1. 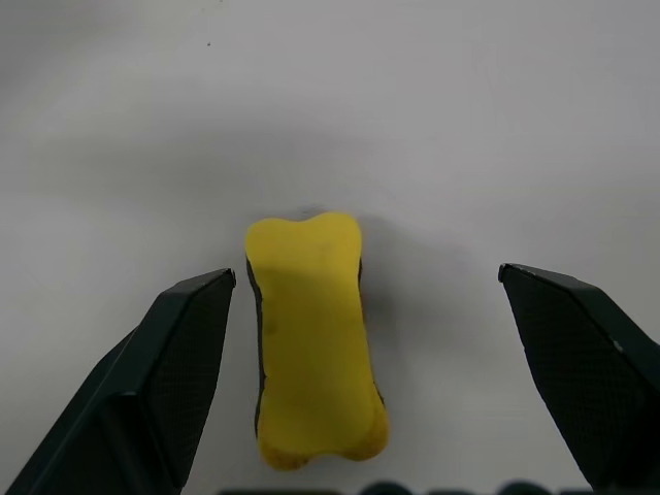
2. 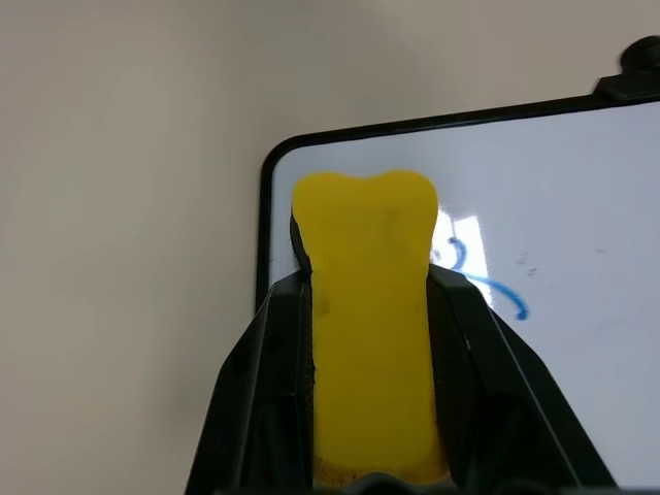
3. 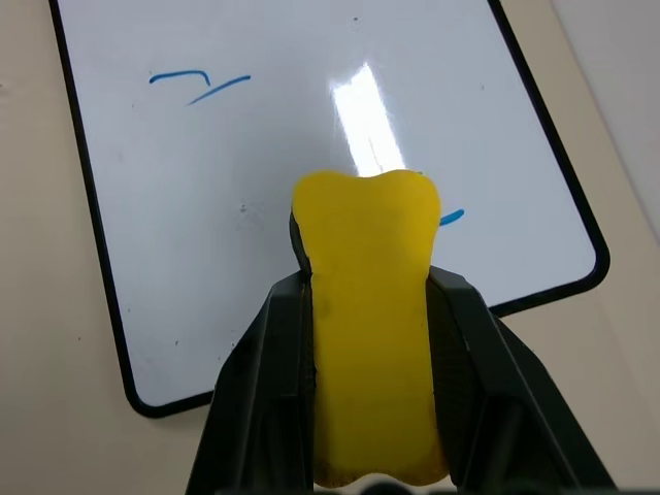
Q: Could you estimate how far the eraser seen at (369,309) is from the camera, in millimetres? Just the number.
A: 83
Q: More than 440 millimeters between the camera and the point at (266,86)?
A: No.
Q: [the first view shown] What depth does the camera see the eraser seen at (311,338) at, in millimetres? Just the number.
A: 115
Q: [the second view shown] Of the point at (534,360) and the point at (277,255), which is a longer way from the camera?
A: point at (277,255)
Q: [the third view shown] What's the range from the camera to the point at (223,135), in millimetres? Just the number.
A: 207
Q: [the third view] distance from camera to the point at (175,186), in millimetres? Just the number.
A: 204
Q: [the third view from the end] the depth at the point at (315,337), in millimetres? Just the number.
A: 115
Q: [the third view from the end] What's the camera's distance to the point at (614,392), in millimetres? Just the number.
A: 64
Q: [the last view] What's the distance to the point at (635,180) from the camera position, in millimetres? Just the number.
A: 213
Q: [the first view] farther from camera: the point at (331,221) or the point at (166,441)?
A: point at (331,221)
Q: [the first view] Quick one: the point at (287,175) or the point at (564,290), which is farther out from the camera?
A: point at (287,175)
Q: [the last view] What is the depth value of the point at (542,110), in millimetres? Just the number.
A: 202
